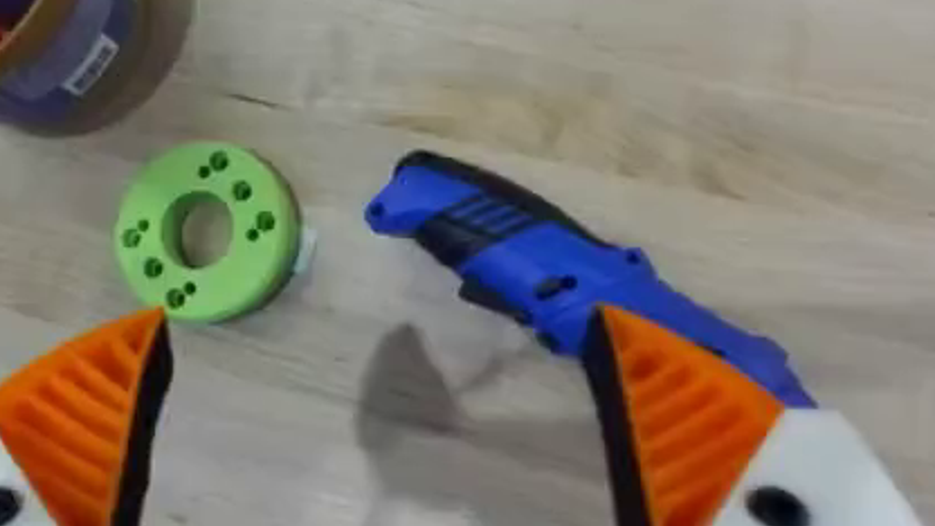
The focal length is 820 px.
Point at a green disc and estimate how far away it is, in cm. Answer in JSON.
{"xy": [205, 169], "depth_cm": 40.0}
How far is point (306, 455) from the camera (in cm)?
39.4
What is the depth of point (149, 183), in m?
0.40
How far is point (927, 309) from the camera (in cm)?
34.6
